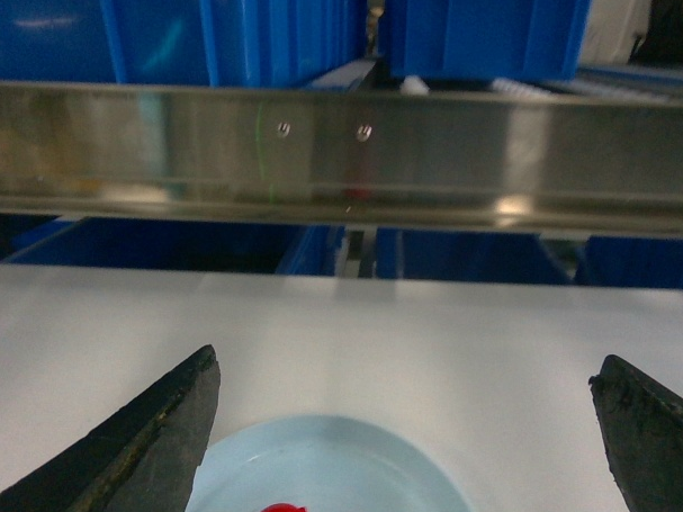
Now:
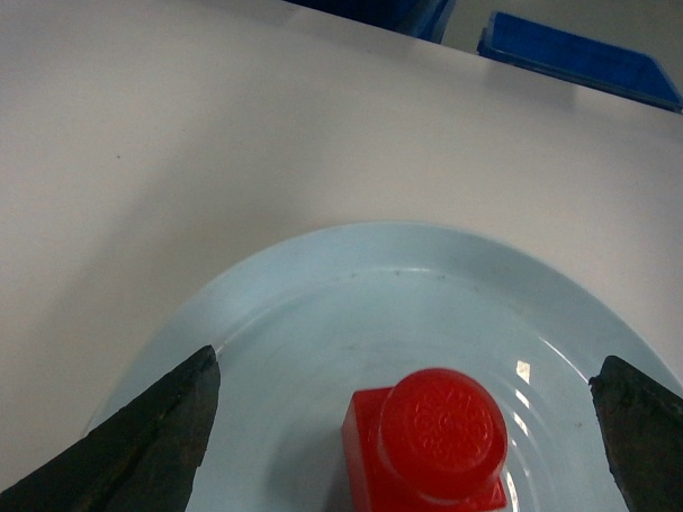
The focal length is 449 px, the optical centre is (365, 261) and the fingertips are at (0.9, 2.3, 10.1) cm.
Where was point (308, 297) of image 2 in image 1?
[227, 482]
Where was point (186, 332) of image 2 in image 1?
out of view
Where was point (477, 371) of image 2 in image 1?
[335, 504]
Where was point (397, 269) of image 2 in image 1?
[281, 448]
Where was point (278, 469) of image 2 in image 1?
out of view
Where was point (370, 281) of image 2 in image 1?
[266, 460]
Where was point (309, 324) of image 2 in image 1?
[228, 501]
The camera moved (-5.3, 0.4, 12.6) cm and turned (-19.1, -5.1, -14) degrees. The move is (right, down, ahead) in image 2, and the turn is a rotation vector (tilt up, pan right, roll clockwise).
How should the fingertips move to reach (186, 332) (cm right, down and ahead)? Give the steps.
Same point in image 1: out of view, so can't triangulate
Estimated depth: about 14.0 cm
Right of the camera = (x - centre x) * depth / focal length = (186 - 365) * 14.0 / 449 = -5.6 cm
Down from the camera = (y - centre y) * depth / focal length = (332 - 261) * 14.0 / 449 = 2.2 cm
Offset = (right, down, depth) - fingertips = (-5.6, 2.2, 14.0) - (0.9, 2.3, 10.1) = (-6.5, -0.1, 3.9) cm
Would the fingertips close on that exact spot? no
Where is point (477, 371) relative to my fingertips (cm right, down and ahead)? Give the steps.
Same point in image 1: (335, 504)
Lens distortion: small
With the camera's turn undone = (335, 504) rotated by (19.1, 5.1, 14) degrees = (342, 327)
Parallax in x = 342 - 477 = -135 px
Pixels from centre = 342 - 365 = -23 px
Depth = (focal length * move right - pixels from centre * move ahead) / parallax = (449 * (-5.3) - (-23) * 12.6) / (-135) = (-2379.7 - (-289.8)) / (-135) = -2089.9 / (-135) = 15.5 cm
Right of the camera = (x - centre x) * depth / focal length = (477 - 365) * 15.5 / 449 = 3.9 cm
Down from the camera = (y - centre y) * depth / focal length = (371 - 261) * 15.5 / 449 = 3.8 cm
Offset = (right, down, depth) - fingertips = (3.9, 3.8, 15.5) - (0.9, 2.3, 10.1) = (3.0, 1.5, 5.4) cm
Would the fingertips close on that exact spot? no
